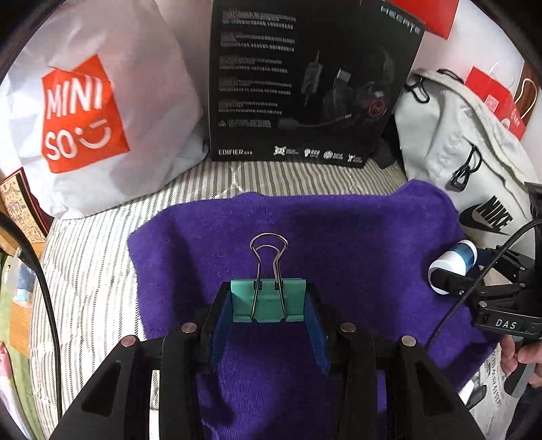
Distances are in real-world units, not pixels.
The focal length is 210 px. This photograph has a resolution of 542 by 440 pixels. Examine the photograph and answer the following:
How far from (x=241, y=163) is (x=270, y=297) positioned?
18.2 centimetres

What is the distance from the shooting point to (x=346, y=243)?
7.26 inches

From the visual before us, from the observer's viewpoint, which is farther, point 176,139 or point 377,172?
point 377,172

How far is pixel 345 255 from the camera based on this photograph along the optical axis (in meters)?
0.179

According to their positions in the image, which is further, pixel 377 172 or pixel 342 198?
pixel 377 172

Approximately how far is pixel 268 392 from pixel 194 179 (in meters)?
0.214

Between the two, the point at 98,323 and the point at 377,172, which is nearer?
the point at 98,323

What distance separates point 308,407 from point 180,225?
0.165m

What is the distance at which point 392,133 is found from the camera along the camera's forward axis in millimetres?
269

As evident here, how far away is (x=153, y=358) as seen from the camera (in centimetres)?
6.0

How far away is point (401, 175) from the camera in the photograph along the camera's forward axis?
283mm

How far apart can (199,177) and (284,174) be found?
0.099m

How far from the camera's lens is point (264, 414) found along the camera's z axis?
0.340ft

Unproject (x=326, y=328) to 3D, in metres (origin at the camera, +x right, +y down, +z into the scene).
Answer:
(0.023, 0.036, 0.073)

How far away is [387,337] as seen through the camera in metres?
0.140

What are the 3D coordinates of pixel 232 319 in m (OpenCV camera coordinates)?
(-0.019, 0.047, 0.108)

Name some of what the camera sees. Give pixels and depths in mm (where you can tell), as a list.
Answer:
- grey backpack (457, 135)
- purple towel (339, 237): 185 mm
- green binder clip (268, 300): 107 mm
- black headset box (305, 81): 158 mm
- white shopping bag (102, 112)

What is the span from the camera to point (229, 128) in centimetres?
19.7
